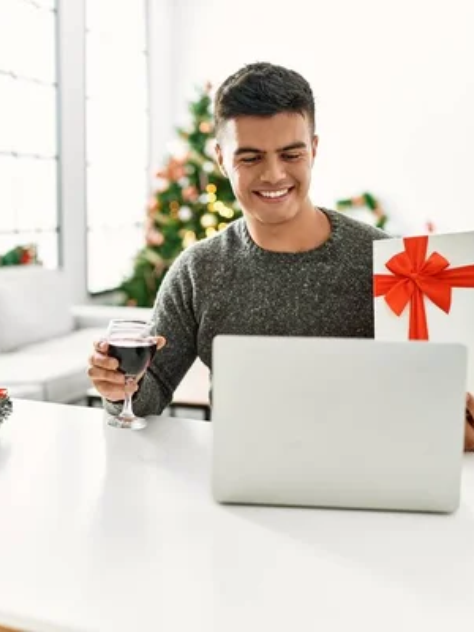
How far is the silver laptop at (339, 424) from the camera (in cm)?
108.0
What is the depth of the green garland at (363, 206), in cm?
683.6
